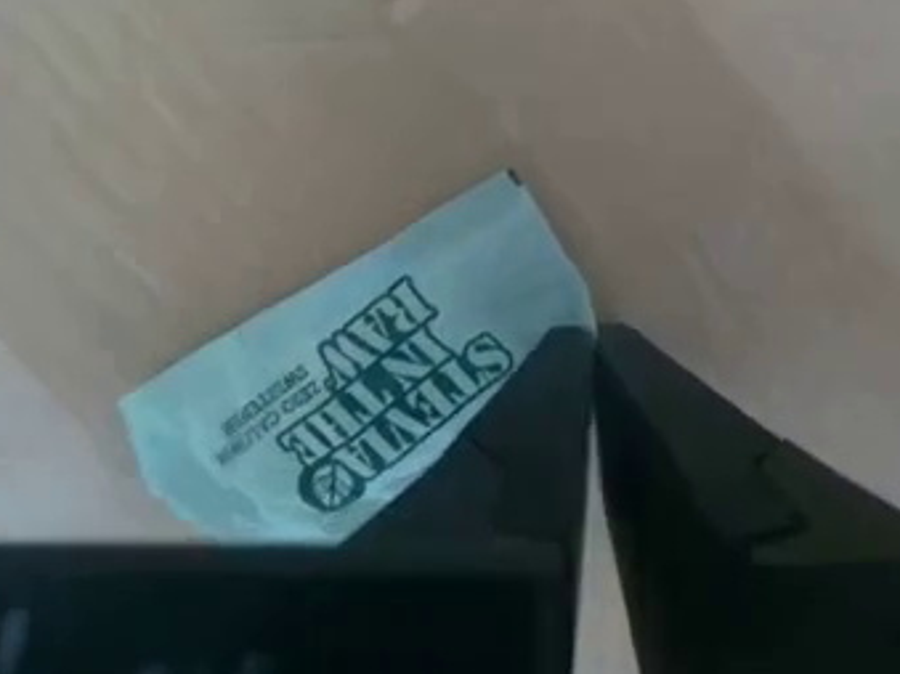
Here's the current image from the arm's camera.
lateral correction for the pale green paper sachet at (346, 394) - Left by 1.3 in.
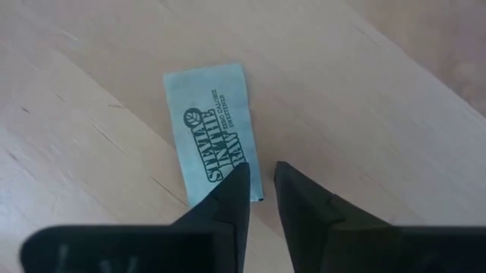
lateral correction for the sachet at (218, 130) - Left by 0.8 in.
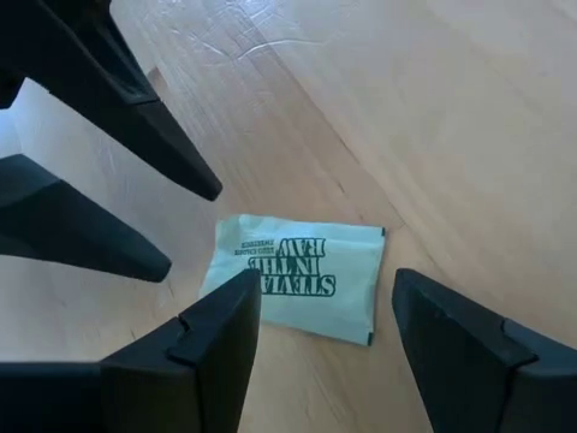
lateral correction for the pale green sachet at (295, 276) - Left by 0.4 in.
